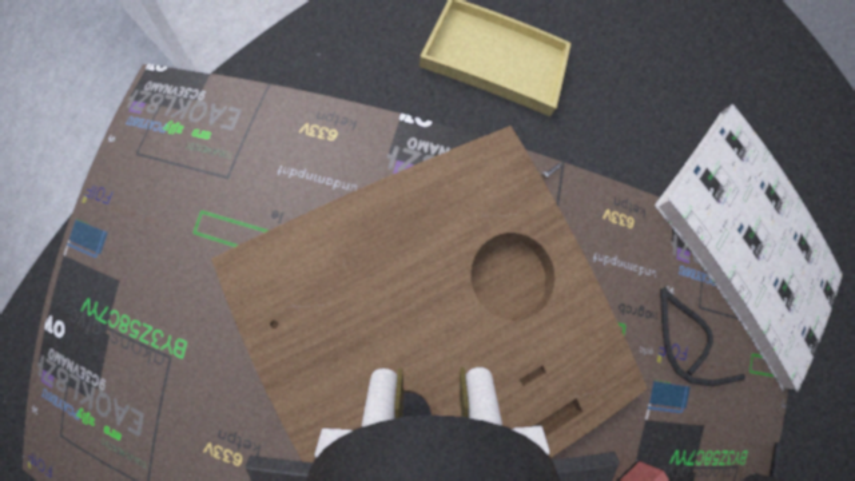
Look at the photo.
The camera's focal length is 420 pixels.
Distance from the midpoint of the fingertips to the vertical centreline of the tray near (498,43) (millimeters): 227 millimeters
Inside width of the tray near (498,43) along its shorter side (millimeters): 64 millimeters
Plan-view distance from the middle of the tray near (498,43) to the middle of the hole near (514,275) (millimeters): 167 millimeters
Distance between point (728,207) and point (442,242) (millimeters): 230 millimeters
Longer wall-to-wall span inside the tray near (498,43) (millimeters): 96 millimeters
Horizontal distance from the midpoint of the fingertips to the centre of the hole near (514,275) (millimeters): 75 millimeters
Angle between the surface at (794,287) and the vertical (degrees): 90°
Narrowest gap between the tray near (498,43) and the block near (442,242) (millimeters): 34 millimeters
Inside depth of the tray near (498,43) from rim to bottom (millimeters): 10 millimeters
